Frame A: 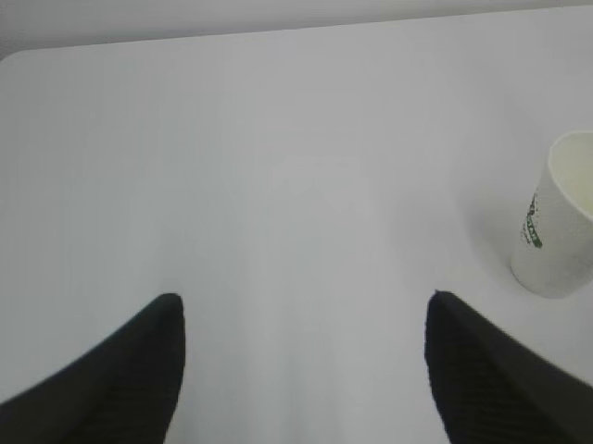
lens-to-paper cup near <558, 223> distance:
312 mm
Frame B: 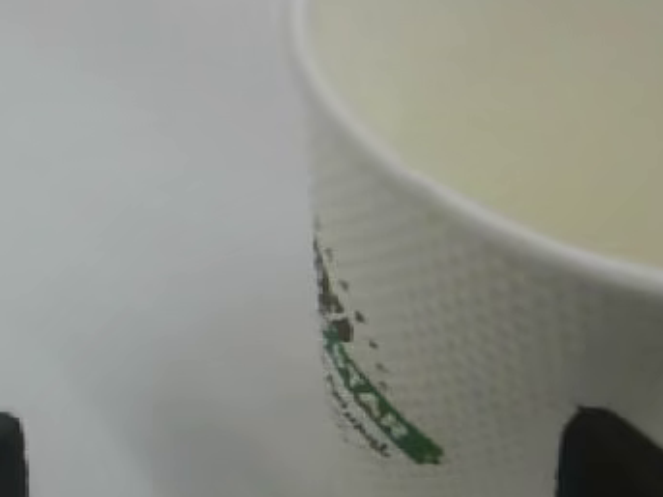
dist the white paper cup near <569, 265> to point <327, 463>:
123 mm
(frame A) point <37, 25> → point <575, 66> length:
693 mm
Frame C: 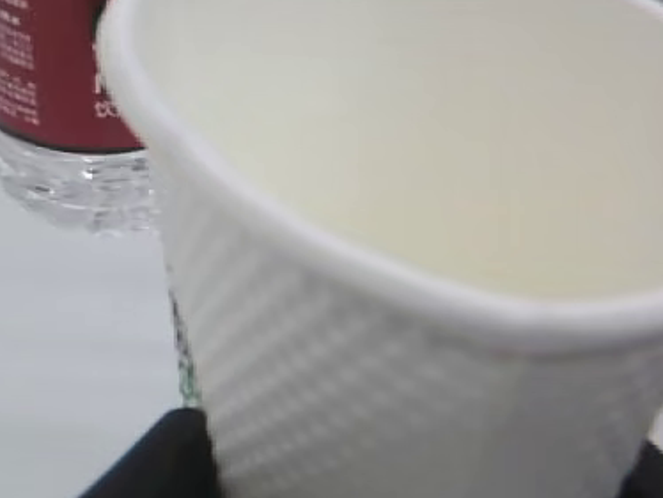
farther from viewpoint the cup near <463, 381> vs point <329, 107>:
Point <329, 107>
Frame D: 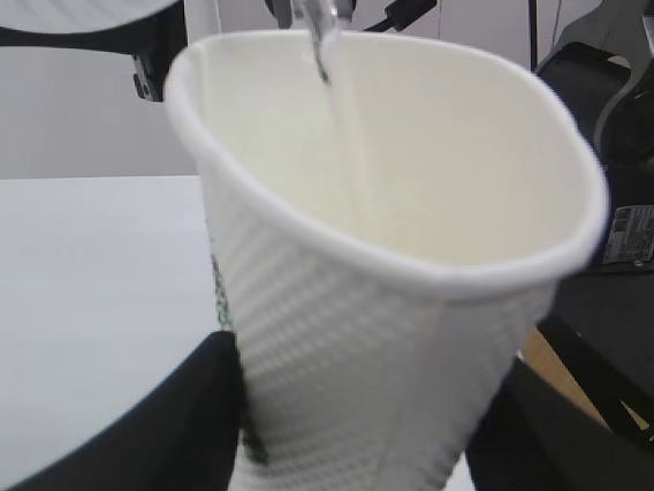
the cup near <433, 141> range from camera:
120 mm
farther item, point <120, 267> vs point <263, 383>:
Point <120, 267>
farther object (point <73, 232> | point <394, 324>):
Point <73, 232>
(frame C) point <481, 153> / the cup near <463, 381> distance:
62 mm
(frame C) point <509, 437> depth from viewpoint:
72 mm
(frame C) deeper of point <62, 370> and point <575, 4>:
Point <62, 370>
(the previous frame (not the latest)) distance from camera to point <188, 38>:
102 mm
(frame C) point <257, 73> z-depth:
113 mm
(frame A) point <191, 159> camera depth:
486 mm
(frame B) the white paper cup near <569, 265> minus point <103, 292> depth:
-138 mm
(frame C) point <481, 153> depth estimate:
124 mm
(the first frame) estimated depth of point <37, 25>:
614 mm
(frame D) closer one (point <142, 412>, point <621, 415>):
Point <142, 412>
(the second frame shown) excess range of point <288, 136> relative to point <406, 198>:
176 mm
